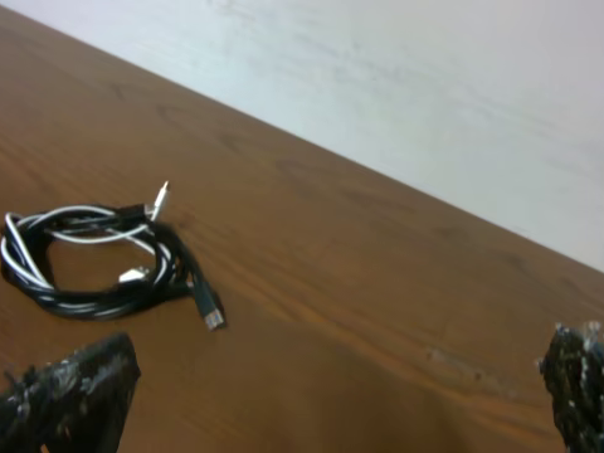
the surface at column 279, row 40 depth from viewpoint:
59.8 centimeters
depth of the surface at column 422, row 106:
55.5 centimeters
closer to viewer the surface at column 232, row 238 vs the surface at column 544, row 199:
the surface at column 232, row 238
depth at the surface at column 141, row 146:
50.2 centimeters
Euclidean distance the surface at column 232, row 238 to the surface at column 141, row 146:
18.9 centimeters
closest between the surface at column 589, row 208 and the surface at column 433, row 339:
the surface at column 433, row 339
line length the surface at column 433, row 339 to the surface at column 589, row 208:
33.6 centimeters
